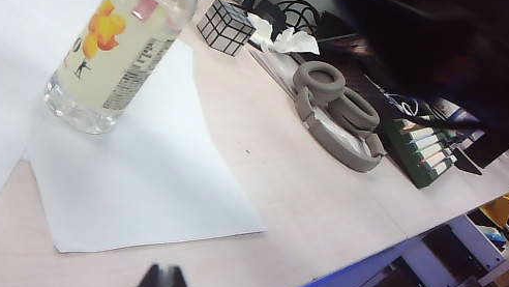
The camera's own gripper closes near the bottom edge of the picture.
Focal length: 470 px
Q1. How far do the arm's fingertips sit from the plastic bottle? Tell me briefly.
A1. 24.3 cm from the fingertips.

